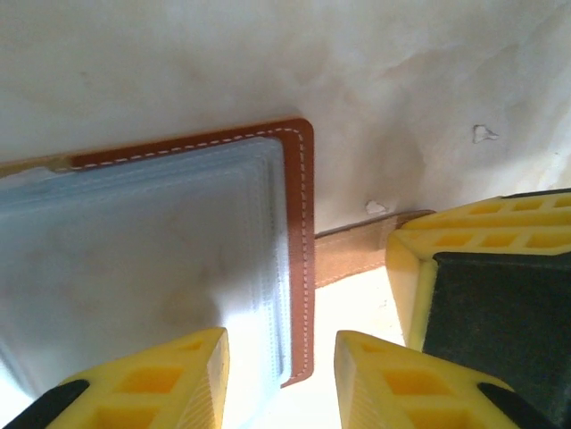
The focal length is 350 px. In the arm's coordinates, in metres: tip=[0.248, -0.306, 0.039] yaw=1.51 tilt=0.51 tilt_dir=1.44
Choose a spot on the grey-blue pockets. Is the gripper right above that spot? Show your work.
Grey-blue pockets: at (135, 242)
Where the gripper would land: (261, 316)
Gap right in the picture ≈ -0.029 m
Gap up in the picture ≈ 0.034 m
Picture right, in the arm's axes = (cos(yaw), sin(yaw)) = (cos(1.51), sin(1.51)) = (0.061, 0.998)
Picture up, in the arm's axes = (-sin(yaw), cos(yaw)) = (-0.998, 0.061)
Move = gap right * picture right + gap up * picture up = -0.029 * (0.061, 0.998) + 0.034 * (-0.998, 0.061) = (-0.036, -0.027) m
Target = tip + move = (0.248, -0.306) + (-0.036, -0.027) = (0.212, -0.333) m
Length of the move = sqrt((-0.036)^2 + (-0.027)^2) = 0.045 m
Lined up (within 0.02 m)? 0.045 >= 0.02, so no
